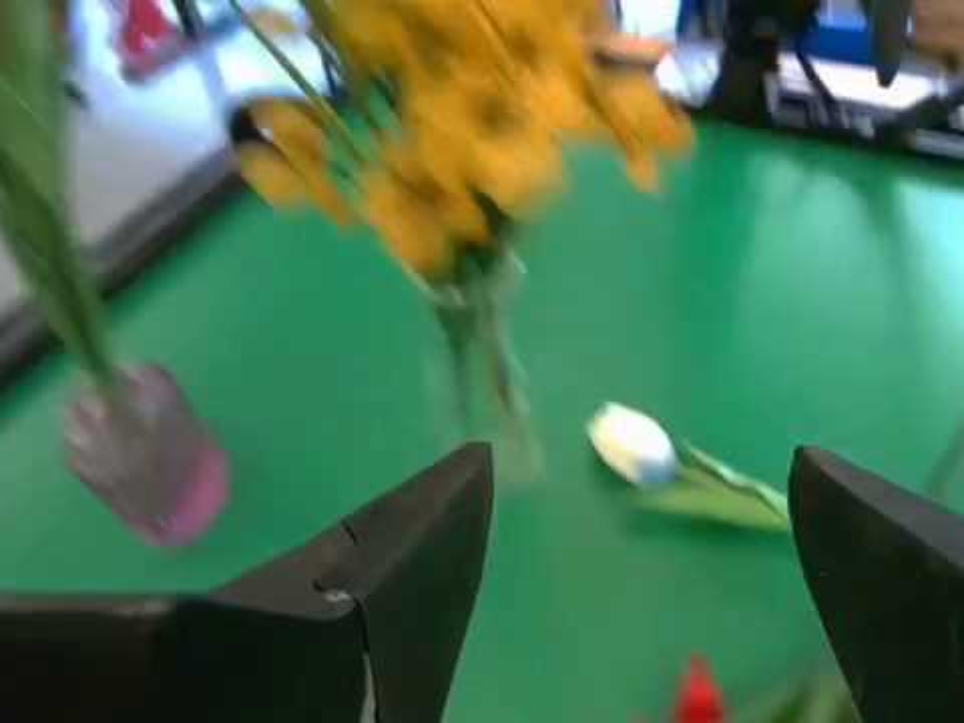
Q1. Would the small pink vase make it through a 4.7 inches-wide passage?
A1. Yes.

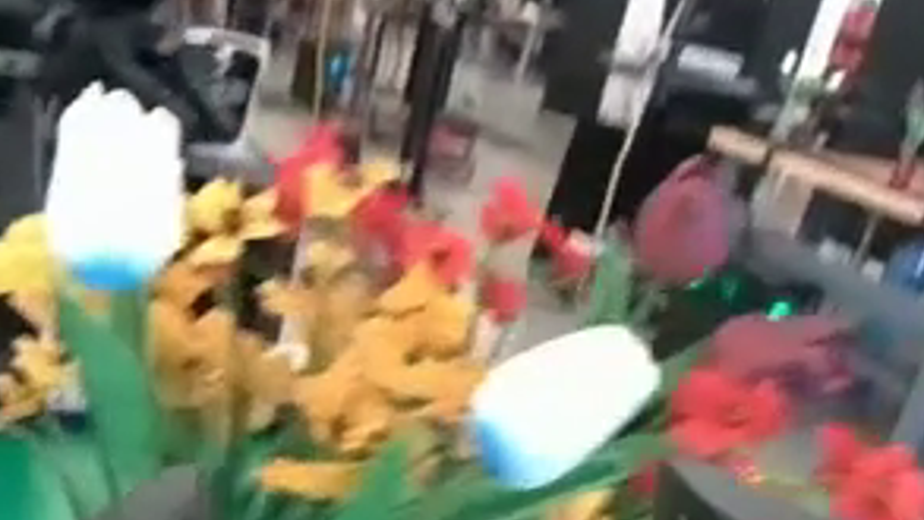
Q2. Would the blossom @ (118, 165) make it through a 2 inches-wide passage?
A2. Yes.

